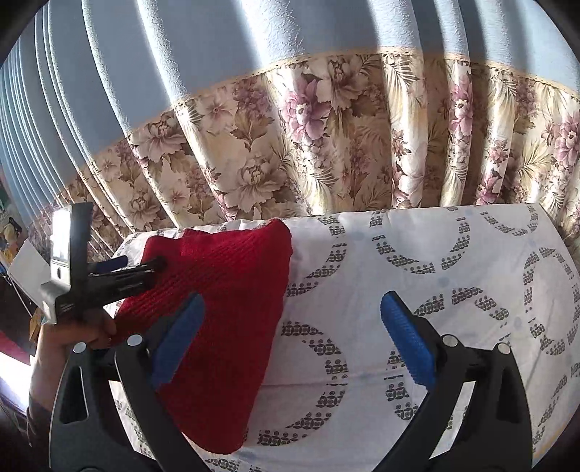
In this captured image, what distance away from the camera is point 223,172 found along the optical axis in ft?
1.57

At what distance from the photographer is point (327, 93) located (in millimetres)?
327

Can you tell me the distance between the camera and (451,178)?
14.43 inches

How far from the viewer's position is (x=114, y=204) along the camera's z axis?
0.59m

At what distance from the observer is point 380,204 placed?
23.58 inches

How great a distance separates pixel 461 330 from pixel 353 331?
0.13 metres

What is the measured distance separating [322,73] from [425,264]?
334mm

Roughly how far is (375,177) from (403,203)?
13.6 cm

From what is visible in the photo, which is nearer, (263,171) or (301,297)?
(301,297)

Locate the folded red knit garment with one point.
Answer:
(225, 309)

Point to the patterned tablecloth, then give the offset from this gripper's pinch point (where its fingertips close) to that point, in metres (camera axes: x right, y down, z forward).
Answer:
(435, 254), offset (0.191, -0.007, 0.122)

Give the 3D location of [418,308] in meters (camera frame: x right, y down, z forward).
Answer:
(0.143, 0.085, 0.211)

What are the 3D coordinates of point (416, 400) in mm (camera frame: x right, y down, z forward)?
(120, 160, 142)

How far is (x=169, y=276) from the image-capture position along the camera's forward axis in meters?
0.24

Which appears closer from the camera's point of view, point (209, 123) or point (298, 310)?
point (298, 310)

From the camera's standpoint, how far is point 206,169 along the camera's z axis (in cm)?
46.8

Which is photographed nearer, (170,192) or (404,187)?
(404,187)

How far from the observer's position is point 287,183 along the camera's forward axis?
1.894 feet

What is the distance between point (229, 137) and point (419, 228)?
1.353ft
